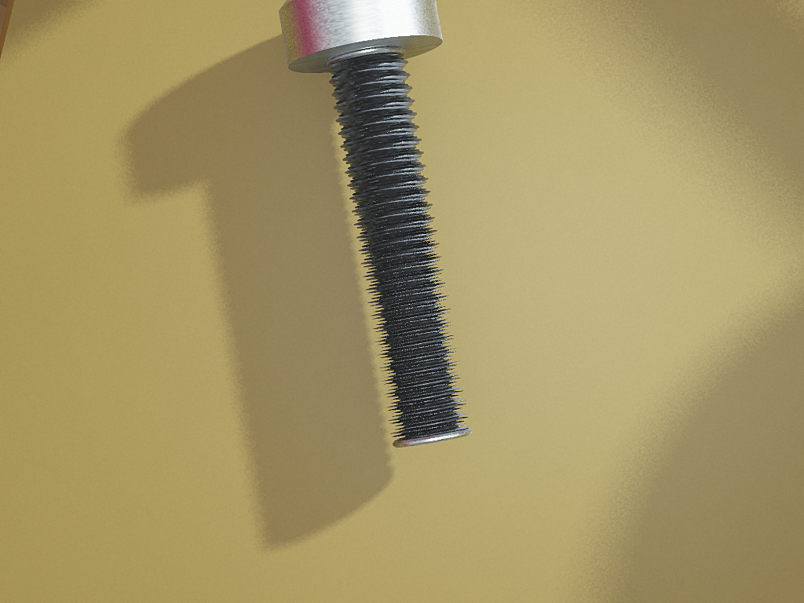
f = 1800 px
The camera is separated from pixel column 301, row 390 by 45.2 centimeters.
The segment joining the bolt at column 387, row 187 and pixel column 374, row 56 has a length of 3.1 centimeters.
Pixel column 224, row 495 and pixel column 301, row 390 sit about 3.2 centimeters from each other.
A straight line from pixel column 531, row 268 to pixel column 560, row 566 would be 7.5 centimeters long.
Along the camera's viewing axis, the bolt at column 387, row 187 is 42.8 centimeters out.
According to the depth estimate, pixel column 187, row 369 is 45.2 centimeters from the camera.
